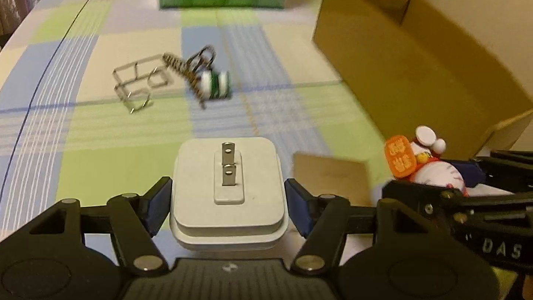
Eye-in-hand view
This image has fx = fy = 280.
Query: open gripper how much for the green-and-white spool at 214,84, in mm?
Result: 36
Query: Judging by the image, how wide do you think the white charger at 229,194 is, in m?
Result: 0.057
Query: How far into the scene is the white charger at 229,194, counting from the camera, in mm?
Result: 131
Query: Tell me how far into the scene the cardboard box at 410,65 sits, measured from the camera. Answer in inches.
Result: 9.9
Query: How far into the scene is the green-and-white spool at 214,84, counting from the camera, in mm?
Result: 329
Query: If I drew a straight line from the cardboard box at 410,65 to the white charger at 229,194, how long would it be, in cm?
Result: 24.9
